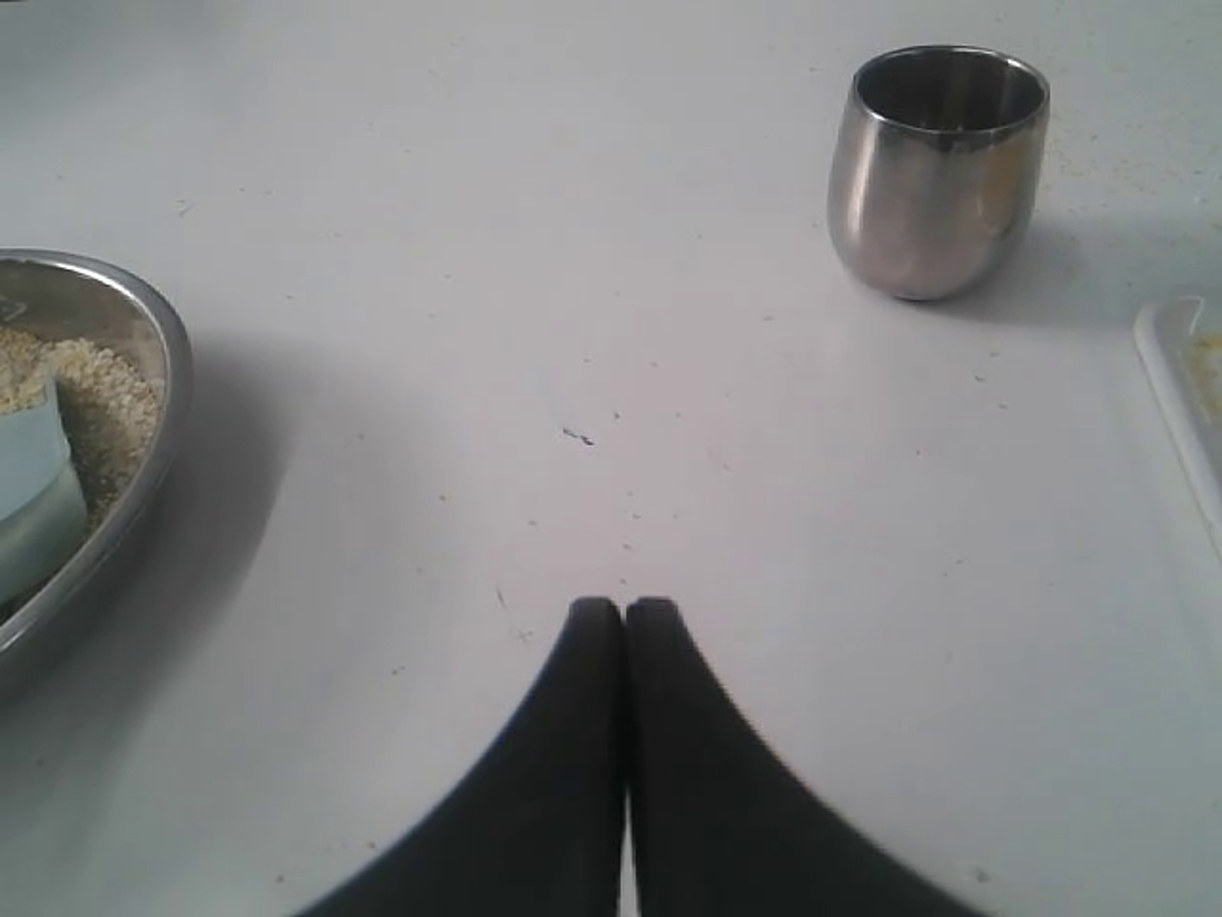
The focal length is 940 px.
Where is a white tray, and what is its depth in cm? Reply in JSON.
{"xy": [1173, 373], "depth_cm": 32.0}
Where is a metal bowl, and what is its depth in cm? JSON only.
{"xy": [170, 381], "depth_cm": 30.4}
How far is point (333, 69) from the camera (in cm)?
56.9
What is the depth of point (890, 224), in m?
0.33
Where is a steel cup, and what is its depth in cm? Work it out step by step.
Position in the image: (936, 170)
Endpoints: (910, 301), (959, 46)
Size in pixels = sqrt((959 - 910)**2 + (301 - 46)**2) = 260 px
True size ~ 9.4 cm
Depth = focal length * true size / size in pixels = 940 * 9.4 / 260 = 34.0 cm
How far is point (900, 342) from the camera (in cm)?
35.0
